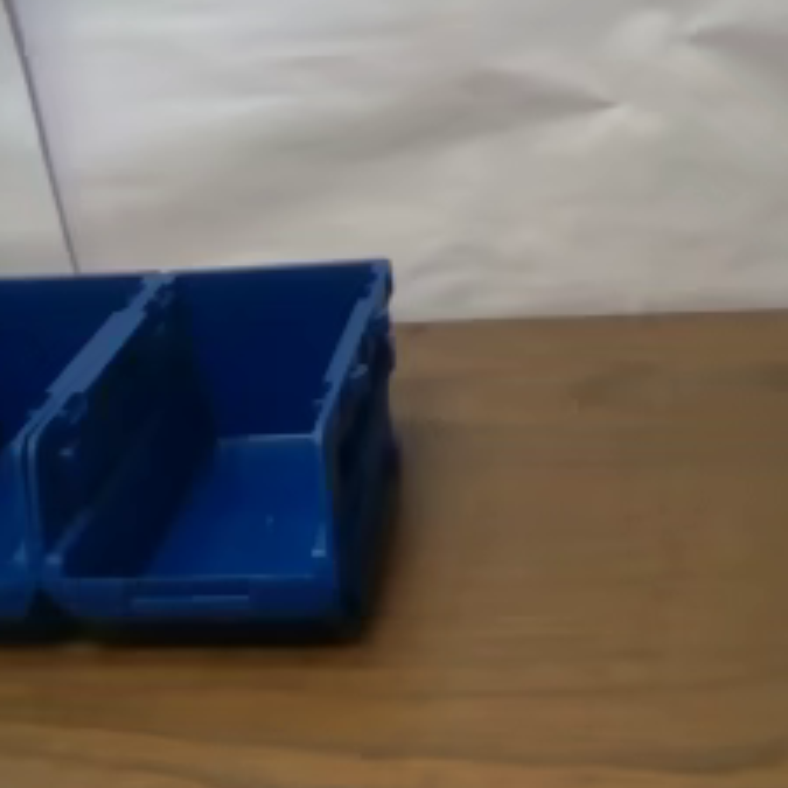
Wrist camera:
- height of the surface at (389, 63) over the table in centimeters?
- ~13 cm
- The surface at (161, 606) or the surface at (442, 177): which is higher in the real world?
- the surface at (442, 177)
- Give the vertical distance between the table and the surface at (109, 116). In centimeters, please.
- ~12 cm
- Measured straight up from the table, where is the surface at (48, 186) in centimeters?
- ~8 cm
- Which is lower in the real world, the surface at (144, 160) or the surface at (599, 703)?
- the surface at (599, 703)
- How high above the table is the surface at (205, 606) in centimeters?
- ~3 cm
